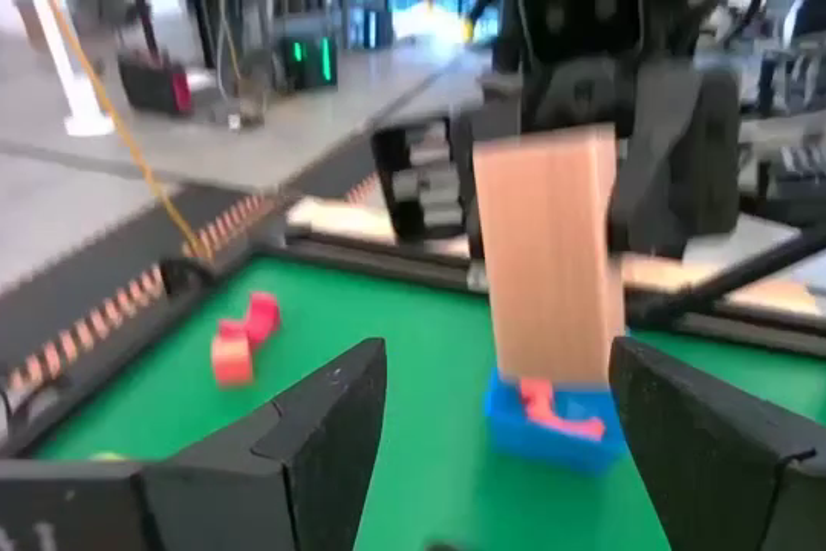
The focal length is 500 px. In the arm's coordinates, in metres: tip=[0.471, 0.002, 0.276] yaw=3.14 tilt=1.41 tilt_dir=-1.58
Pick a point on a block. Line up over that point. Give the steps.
Block: at (548, 253)
Going straight down, the gripper lands: below the picture
Gap right in the picture: about 0.012 m
Gap up in the picture: about 0.022 m
Picture right, in the arm's axes = (cos(yaw), sin(yaw)) = (cos(3.14), sin(3.14)) = (-1.000, 0.002)
Picture up, in the arm's axes = (-sin(yaw), cos(yaw)) = (-0.002, -1.000)
Move = gap right * picture right + gap up * picture up = 0.012 * (-1.000, 0.002) + 0.022 * (-0.002, -1.000) = (-0.012, -0.022) m
New position = tip + move = (0.471, 0.002) + (-0.012, -0.022) = (0.459, -0.020) m
Distance to move = sqrt((-0.012)^2 + (-0.022)^2) = 0.025 m
Already lined up (within 0.02 m)? 0.025 >= 0.02, so no
